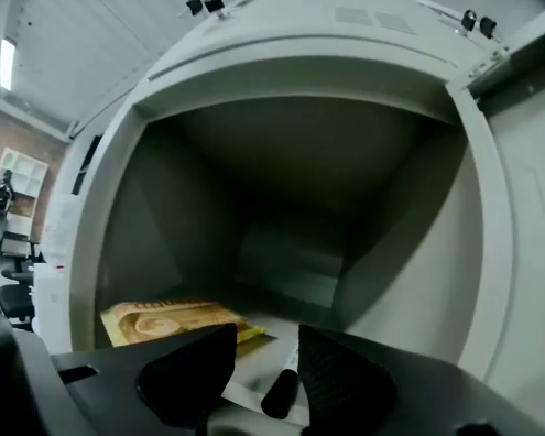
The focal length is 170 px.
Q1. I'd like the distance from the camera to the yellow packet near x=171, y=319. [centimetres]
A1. 11.6 centimetres

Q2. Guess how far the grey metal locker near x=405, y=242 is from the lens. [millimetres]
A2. 135 millimetres

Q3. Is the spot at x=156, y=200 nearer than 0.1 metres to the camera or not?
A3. nope

